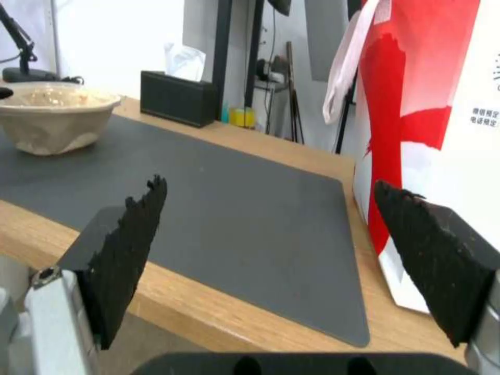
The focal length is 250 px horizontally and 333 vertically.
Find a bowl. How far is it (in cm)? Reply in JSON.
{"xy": [49, 117], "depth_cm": 38.4}
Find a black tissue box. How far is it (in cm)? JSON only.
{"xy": [172, 98], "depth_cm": 76.2}
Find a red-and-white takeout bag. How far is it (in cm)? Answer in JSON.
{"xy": [426, 55], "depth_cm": 23.5}
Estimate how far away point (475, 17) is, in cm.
20.6
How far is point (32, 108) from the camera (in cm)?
35.8
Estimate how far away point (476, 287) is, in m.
0.074
